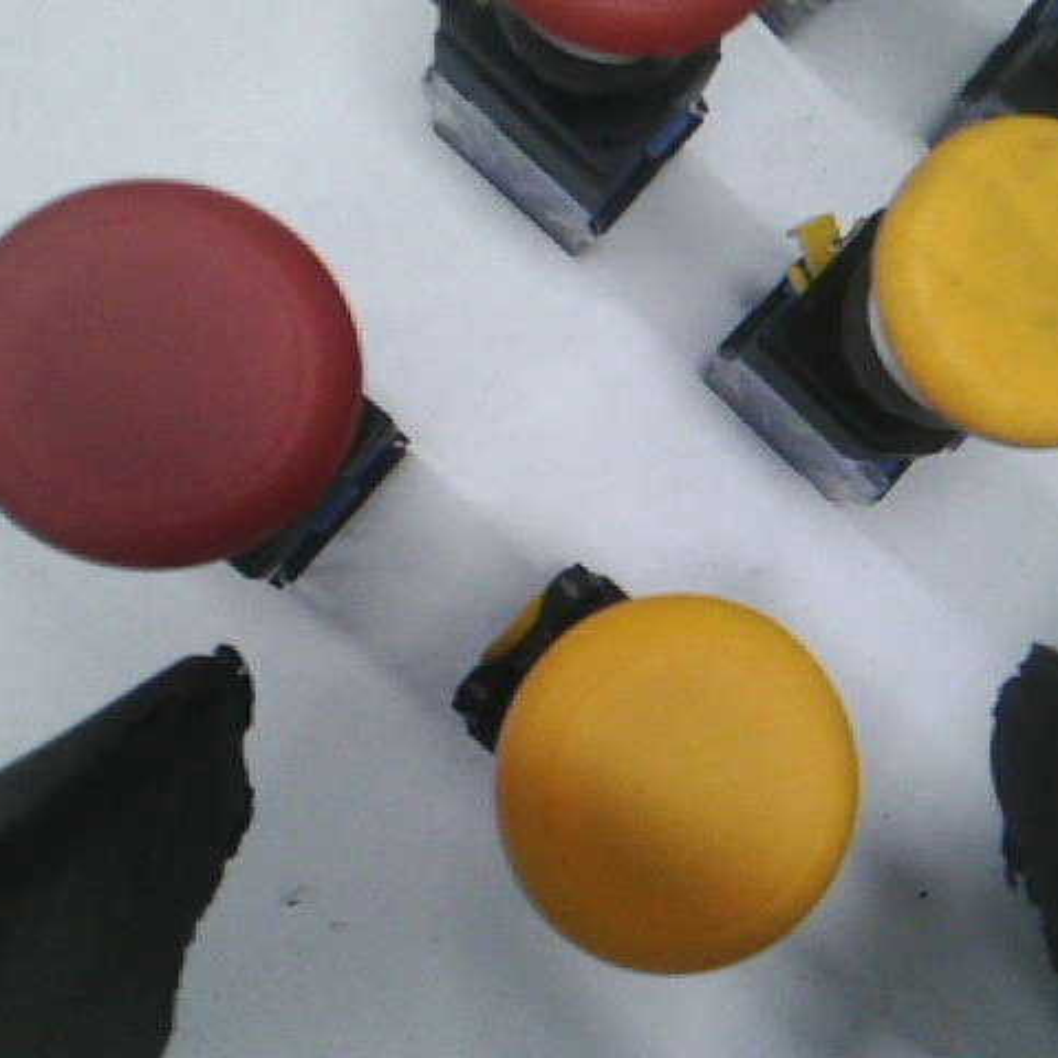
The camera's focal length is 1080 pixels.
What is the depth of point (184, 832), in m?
0.091
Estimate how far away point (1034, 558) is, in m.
0.199
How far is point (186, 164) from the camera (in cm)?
17.8
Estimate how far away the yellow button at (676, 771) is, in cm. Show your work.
Physical size ≈ 3.7 cm
Edges: (676, 596), (676, 970)
Size in pixels = 970 − 596 = 374 px
Distance = focal length × physical size ÷ size in pixels = 1080 × 3.7 ÷ 374 = 10.7 cm
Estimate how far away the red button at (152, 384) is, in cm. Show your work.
Physical size ≈ 3.7 cm
Edges: (152, 181), (152, 565)
Size in pixels = 565 − 181 = 384 px
Distance = focal length × physical size ÷ size in pixels = 1080 × 3.7 ÷ 384 = 10.4 cm
